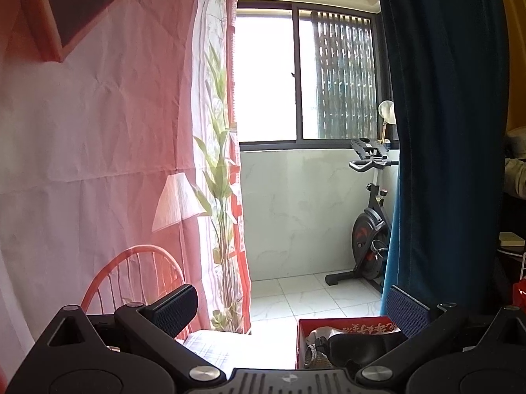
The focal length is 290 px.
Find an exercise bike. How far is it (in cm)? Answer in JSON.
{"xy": [370, 229], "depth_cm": 190.2}
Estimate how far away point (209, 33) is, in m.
0.794
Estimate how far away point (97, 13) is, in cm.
32.8
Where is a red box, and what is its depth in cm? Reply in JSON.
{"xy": [377, 323], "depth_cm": 57.9}
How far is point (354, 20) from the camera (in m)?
2.187
